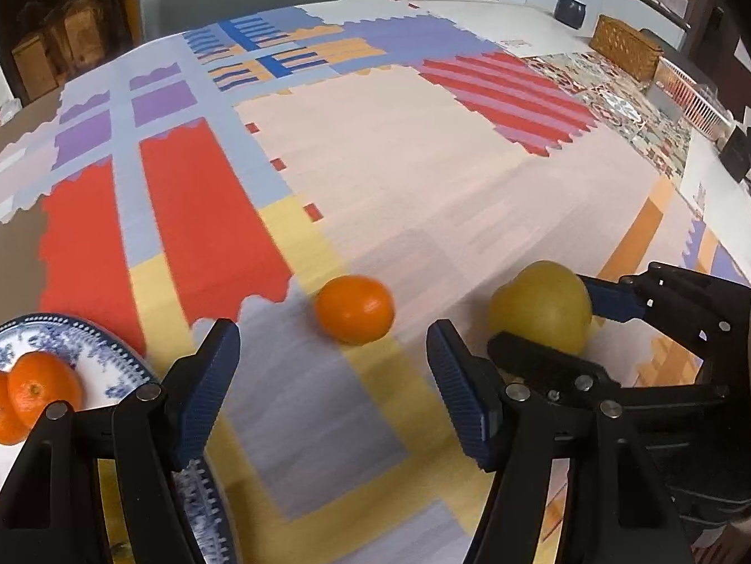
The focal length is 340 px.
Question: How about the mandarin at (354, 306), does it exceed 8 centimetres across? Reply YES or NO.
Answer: NO

